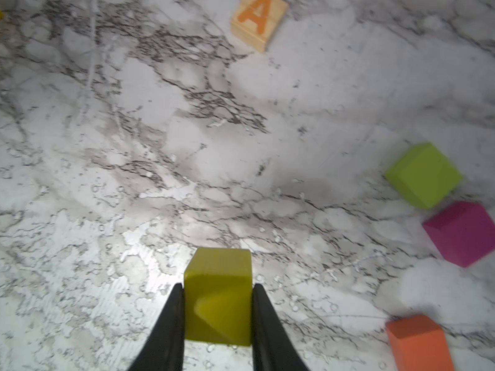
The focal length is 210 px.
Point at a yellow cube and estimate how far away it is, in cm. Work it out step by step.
Location: (217, 278)
Endpoints: (185, 295), (251, 297)
Size in the image = √((251 − 185)² + (297 − 295)²) = 66 px
Physical size ≈ 2.8 cm
Depth = focal length × physical size ÷ size in the image = 210 × 2.8 ÷ 66 = 8.9 cm
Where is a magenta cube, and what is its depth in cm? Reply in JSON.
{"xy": [465, 234], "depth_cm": 13.8}
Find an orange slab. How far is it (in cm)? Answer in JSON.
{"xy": [417, 338], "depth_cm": 14.0}
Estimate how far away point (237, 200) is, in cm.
16.3
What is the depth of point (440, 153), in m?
0.137
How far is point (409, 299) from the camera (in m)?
0.154
